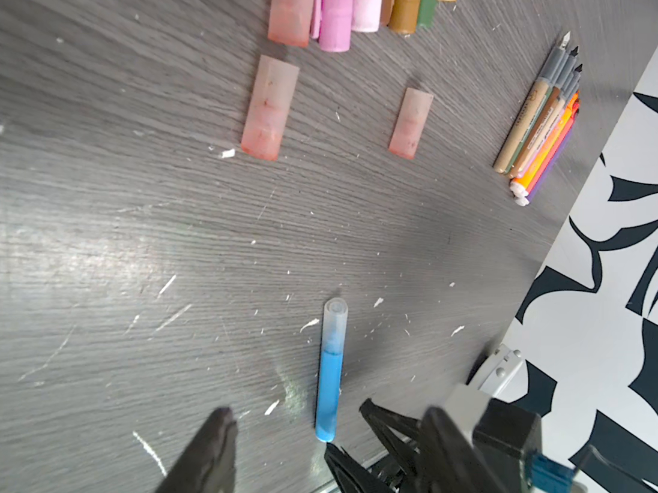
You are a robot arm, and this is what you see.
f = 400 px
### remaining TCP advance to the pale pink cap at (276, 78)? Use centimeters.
9.4 cm

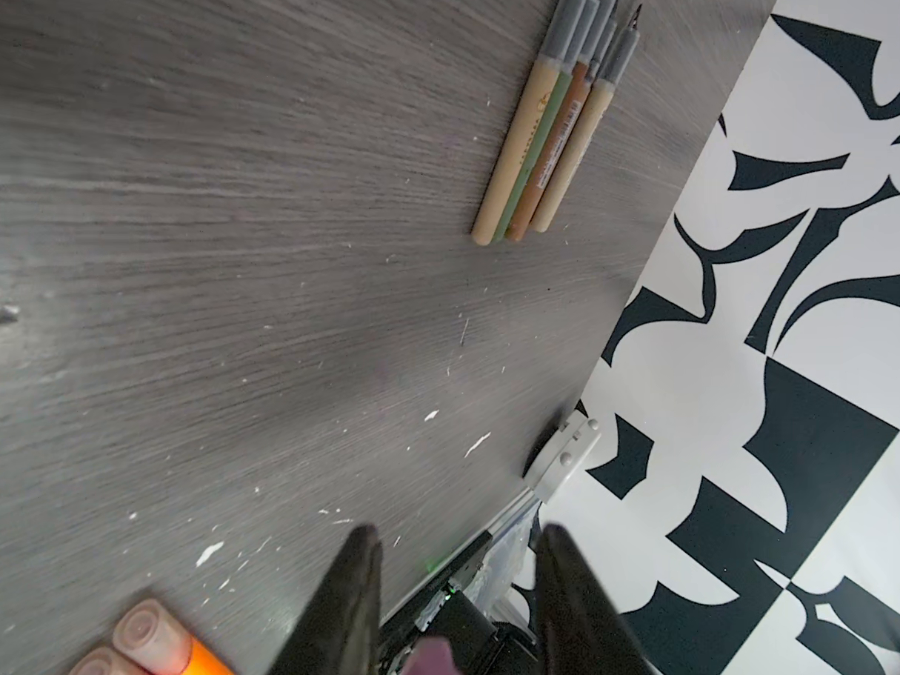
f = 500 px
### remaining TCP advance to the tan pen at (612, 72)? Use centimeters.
21.3 cm

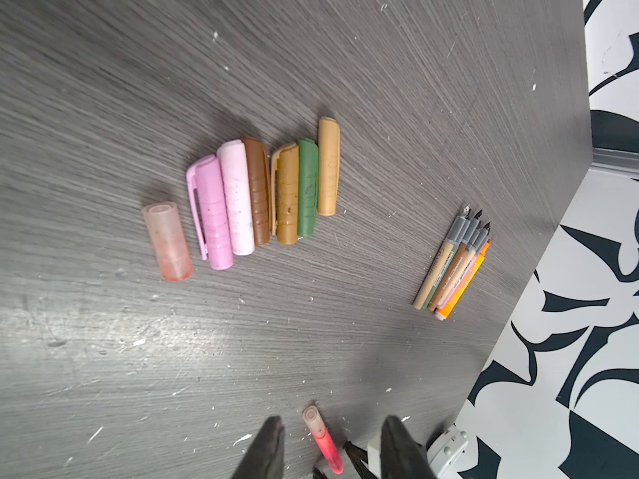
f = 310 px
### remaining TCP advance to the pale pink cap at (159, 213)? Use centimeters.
7.8 cm

